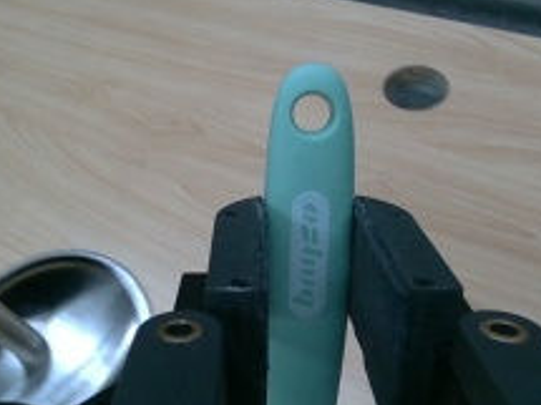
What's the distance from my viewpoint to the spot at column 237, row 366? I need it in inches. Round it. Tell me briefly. 3 in.
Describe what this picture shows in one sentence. A black two-jaw gripper holds a mint-green handle upright above a light wood-grain surface, with a shiny metal item at the lower left.
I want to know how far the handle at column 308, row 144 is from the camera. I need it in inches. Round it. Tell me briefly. Estimated at 4 in.
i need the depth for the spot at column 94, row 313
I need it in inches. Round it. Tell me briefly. Close to 14 in.
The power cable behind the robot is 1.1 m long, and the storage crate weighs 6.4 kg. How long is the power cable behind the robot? The power cable is 1.1 m long.
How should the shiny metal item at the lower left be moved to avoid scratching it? Lift it gently, without scraping.
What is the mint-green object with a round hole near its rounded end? It is the handle of a utensil or tool.
